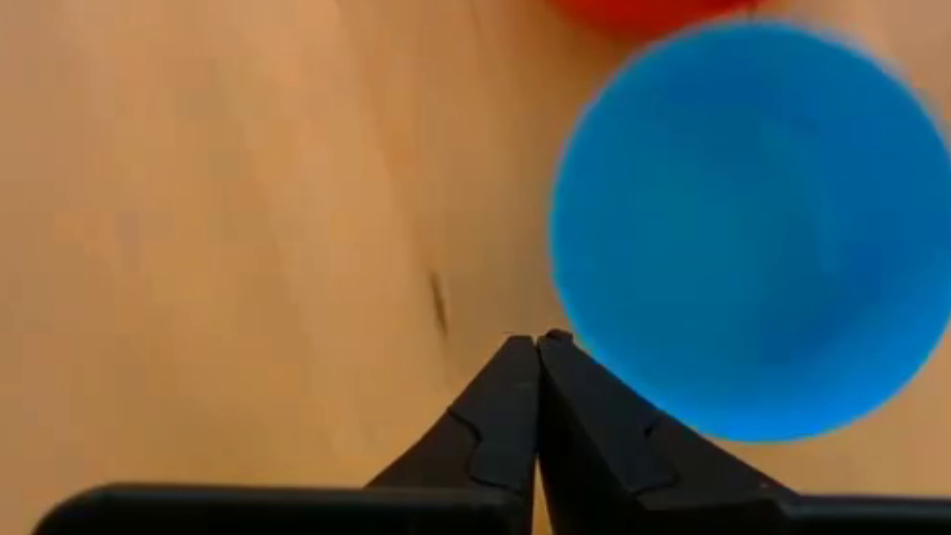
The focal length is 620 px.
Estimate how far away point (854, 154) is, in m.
0.199
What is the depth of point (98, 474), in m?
0.224
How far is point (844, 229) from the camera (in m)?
0.207
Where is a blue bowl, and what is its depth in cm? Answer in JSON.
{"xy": [762, 227], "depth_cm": 22.0}
